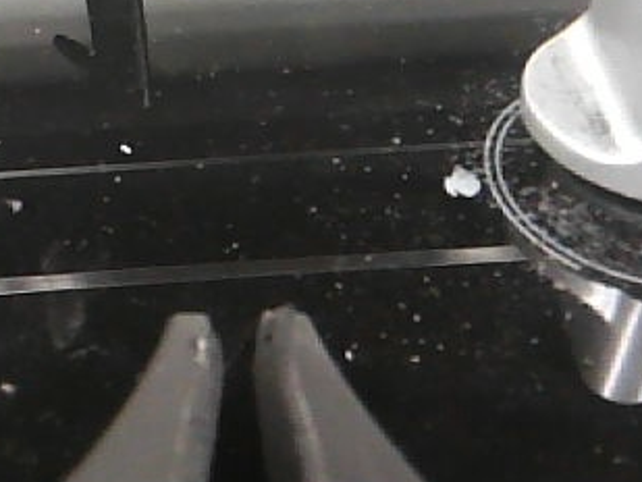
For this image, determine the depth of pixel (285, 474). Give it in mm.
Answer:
Approximately 89 millimetres.
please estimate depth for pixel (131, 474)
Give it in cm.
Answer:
Approximately 8.1 centimetres.
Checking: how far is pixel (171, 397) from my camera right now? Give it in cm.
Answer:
Approximately 9.3 centimetres.
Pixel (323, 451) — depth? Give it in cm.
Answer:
Approximately 8.7 centimetres.
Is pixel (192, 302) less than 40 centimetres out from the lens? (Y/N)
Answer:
Y.
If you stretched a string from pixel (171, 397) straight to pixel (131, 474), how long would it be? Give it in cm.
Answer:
Approximately 1.2 centimetres.
